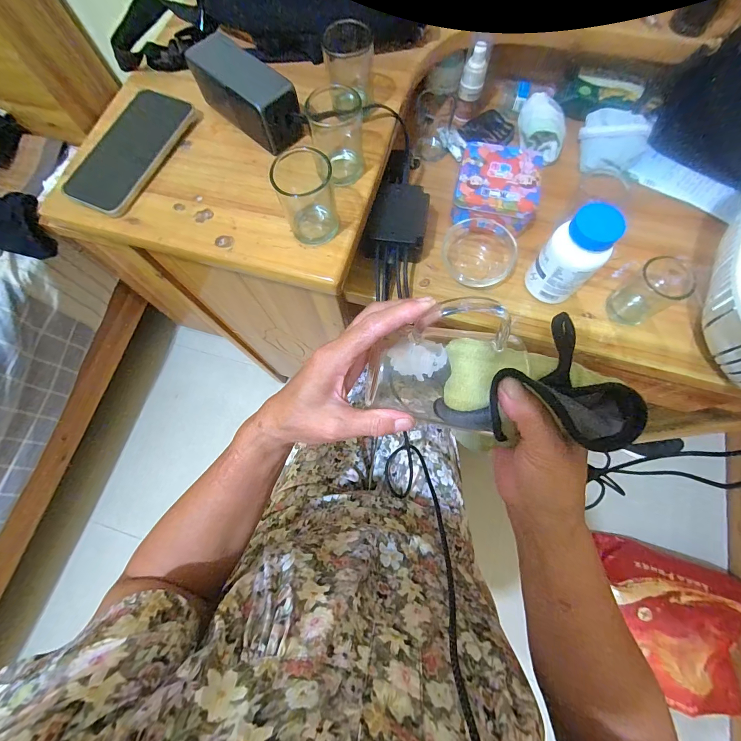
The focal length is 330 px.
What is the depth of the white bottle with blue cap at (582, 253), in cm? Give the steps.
Edge pixels: (530, 294), (619, 209)
Actual size ≈ 13.5 cm
Size in the image = √((619 - 530)² + (294 - 209)²) = 123 px
Distance = focal length · actual size / size in the image = 330 · 13.5 / 123 = 36.2 cm
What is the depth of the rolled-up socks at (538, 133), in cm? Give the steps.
Edge pixels: (542, 91), (542, 166)
Actual size ≈ 10.5 cm
Size in the image = 166 - 91 = 75 px
Distance = focal length · actual size / size in the image = 330 · 10.5 / 75 = 46.2 cm
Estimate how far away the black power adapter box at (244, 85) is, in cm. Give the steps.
Edge pixels: (189, 48), (303, 135)
Actual size ≈ 15.5 cm
Size in the image = √((303 - 189)² + (135 - 48)²) = 143 px
Distance = focal length · actual size / size in the image = 330 · 15.5 / 143 = 35.8 cm
